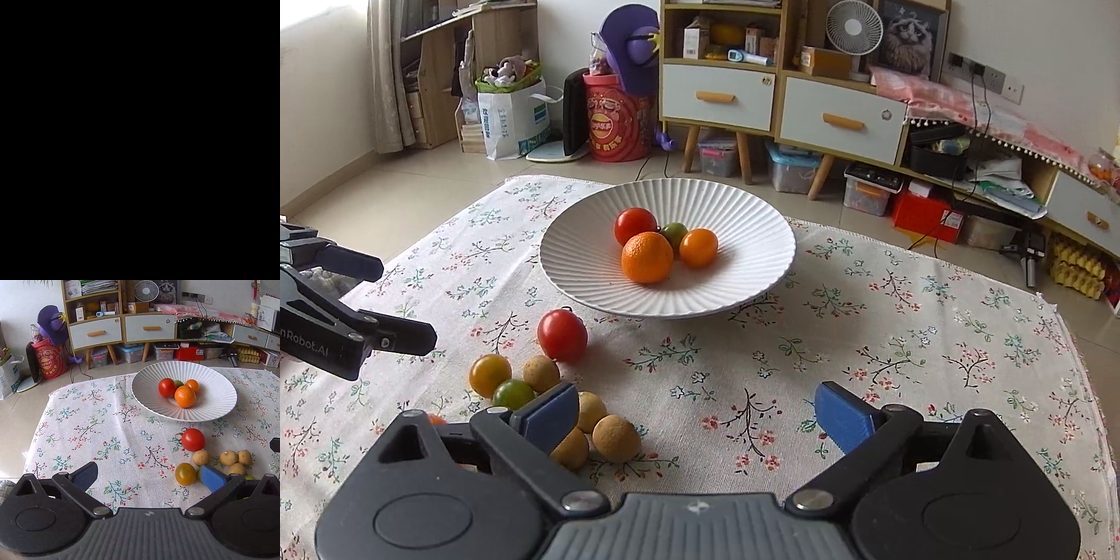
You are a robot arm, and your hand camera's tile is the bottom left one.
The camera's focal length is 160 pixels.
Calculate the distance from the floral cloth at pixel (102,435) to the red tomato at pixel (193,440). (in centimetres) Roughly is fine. Approximately 15 cm.
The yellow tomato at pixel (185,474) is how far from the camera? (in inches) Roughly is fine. Maybe 8 in.
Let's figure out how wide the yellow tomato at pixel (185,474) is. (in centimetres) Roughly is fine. Something like 3 cm.
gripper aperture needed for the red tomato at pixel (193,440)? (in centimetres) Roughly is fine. Maybe 3 cm.
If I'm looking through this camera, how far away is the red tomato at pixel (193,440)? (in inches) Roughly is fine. 9 in, roughly.
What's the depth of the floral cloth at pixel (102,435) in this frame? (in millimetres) It's 266 mm away.
